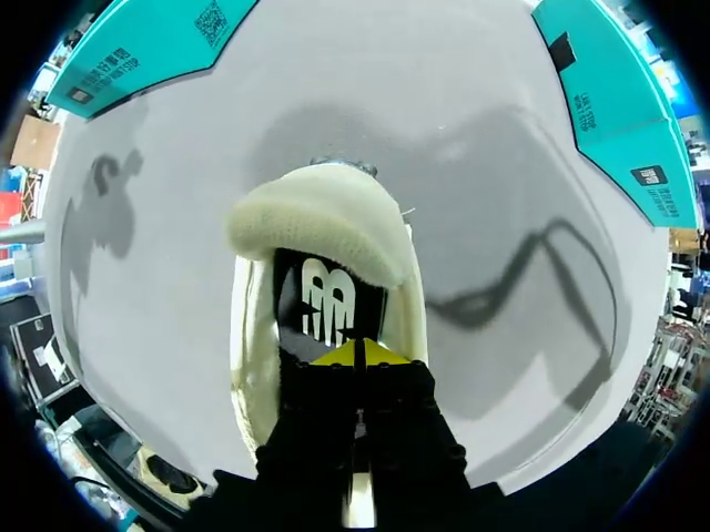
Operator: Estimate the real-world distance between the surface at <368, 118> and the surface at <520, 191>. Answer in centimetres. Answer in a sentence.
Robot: distance from the surface at <368, 118> to the surface at <520, 191> is roughly 14 cm
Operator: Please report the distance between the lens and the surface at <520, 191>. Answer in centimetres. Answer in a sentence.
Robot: The camera's distance to the surface at <520, 191> comes out to 16 cm.
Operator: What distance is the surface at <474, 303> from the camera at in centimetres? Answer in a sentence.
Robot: The estimated depth of the surface at <474, 303> from the camera is 17 cm.
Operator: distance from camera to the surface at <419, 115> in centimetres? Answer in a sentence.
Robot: The camera's distance to the surface at <419, 115> comes out to 16 cm.
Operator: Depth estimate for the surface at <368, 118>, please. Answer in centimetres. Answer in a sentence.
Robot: The camera sees the surface at <368, 118> at a depth of 16 cm.
